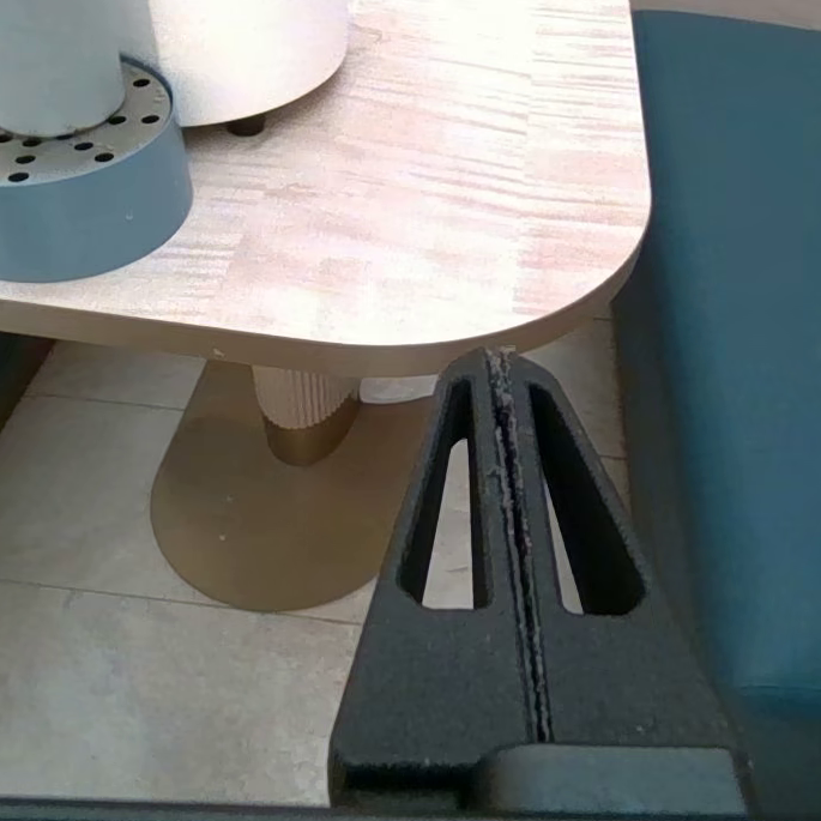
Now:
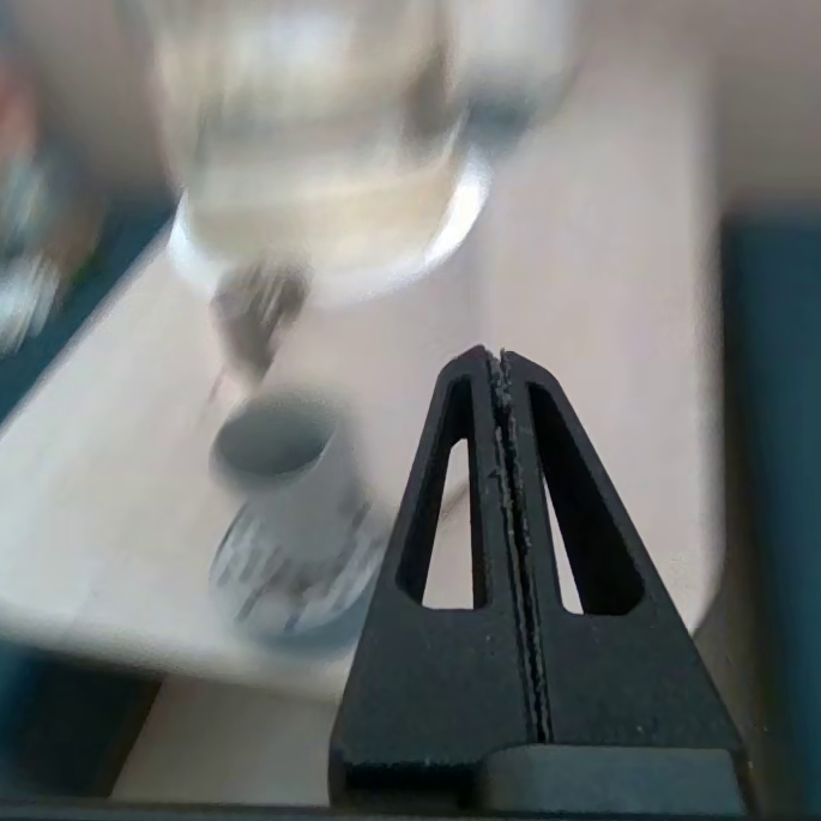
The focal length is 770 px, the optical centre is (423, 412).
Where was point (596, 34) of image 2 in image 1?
out of view
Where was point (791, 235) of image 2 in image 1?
[687, 26]
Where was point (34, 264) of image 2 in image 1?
out of view
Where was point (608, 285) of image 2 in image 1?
out of view
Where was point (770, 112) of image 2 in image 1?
out of view
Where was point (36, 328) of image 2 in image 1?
out of view
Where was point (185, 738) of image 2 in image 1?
out of view
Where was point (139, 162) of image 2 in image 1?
out of view
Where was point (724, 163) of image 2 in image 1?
out of view
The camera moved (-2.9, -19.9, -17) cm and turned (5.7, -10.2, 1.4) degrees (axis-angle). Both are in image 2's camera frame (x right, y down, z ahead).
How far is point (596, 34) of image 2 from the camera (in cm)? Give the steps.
Match in image 1: out of view, so can't triangulate
Estimated depth ≈ 126.6 cm
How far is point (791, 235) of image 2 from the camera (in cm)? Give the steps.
Match in image 1: (687, 26)
Lens distortion: small
With the camera's turn undone = (687, 26) rotated by (-5.7, 10.2, -1.4) degrees = (826, 84)
Disparity in y = 84 - 235 = -151 px
Pixels from centre = 84 - 412 = -328 px
Depth = (focal length × move down - pixels from centre × move ahead) / disparity = (770 × (-19.9) - (-328) × (-17)) / (-151) = (-15323 - 5576) / (-151) = -20899 / (-151) = 138.4 cm
